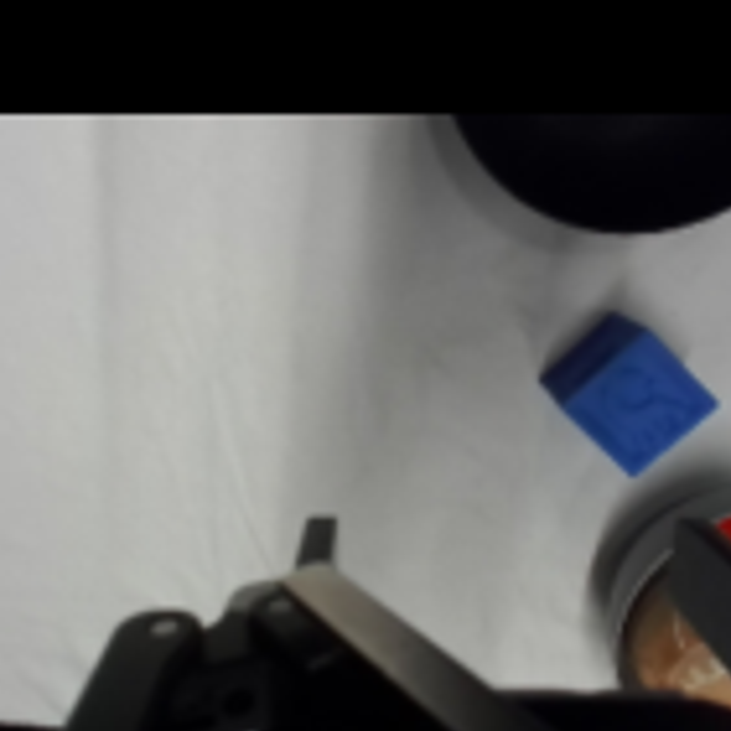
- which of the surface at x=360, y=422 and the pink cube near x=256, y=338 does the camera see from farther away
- can't see any pink cube
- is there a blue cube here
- yes
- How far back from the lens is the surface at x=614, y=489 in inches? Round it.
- approximately 14in
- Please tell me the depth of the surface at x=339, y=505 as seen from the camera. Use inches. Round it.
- approximately 15in
